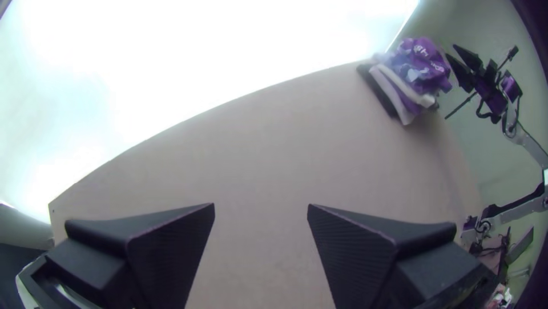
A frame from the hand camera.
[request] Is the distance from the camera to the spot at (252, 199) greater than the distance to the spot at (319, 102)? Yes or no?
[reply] no
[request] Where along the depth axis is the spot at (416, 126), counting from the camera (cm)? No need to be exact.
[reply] 44
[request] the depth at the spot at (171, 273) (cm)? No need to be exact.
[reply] 6
